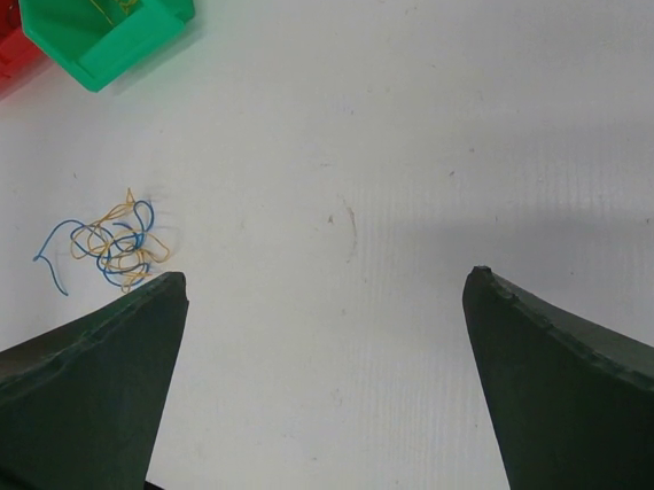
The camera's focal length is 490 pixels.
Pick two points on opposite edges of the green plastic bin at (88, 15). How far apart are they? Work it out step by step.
Physical size ≈ 13.6 cm
Edges: (22, 15), (193, 15)
Size in the image = 193 - 22 = 171 px
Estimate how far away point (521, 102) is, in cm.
26.2
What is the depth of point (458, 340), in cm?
27.9
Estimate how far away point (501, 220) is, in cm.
26.7
